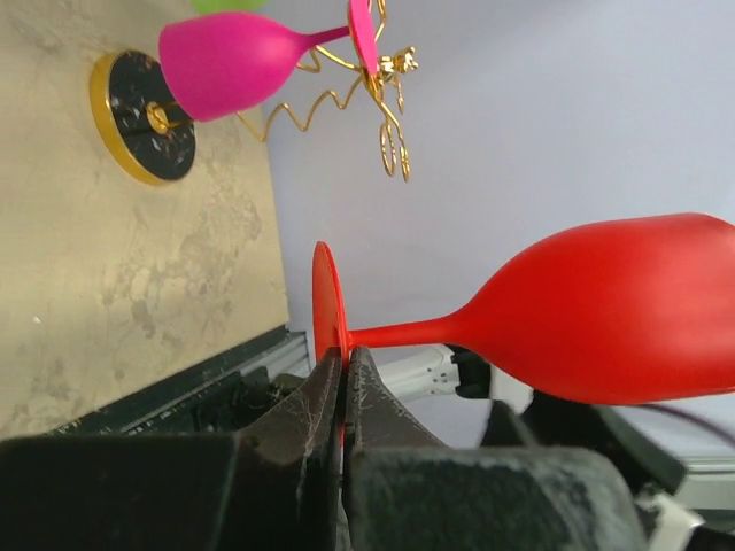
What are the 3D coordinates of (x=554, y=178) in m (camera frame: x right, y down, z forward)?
(0.326, -0.182, 0.801)

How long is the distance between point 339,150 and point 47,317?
2.012ft

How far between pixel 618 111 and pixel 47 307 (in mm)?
868

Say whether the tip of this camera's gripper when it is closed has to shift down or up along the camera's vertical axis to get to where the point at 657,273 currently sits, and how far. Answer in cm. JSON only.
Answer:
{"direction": "up", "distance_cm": 2.7}

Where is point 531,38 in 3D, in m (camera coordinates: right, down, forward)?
(0.283, -0.432, 0.793)

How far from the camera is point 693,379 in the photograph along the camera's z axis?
16.2cm

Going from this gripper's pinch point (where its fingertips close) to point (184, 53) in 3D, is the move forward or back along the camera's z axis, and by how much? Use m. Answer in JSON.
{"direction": "forward", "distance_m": 0.213}

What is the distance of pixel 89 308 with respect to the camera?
0.438m

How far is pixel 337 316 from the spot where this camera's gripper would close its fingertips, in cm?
1.4

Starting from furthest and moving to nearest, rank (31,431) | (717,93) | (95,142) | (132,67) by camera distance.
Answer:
(717,93), (132,67), (95,142), (31,431)

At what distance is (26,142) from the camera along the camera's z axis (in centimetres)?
39.2

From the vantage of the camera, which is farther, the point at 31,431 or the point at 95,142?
the point at 95,142

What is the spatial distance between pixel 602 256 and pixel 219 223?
24.19 inches

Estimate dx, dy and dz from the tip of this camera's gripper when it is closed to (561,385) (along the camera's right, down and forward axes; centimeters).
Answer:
(8.2, 1.7, 2.6)

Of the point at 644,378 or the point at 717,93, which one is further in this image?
the point at 717,93

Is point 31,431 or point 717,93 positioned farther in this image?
point 717,93

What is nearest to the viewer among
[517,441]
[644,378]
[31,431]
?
[644,378]

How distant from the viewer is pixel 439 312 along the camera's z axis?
0.871m

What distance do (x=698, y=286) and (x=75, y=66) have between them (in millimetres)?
557

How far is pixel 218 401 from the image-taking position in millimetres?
623

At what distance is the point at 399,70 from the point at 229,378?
0.480 m

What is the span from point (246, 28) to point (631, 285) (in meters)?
0.344

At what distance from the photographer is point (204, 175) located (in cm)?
66.0

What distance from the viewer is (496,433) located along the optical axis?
10.15 inches

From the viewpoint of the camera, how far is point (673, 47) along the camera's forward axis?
2.431ft

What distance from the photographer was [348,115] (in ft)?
2.881

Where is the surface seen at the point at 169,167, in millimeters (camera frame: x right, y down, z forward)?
(-252, -139, 549)
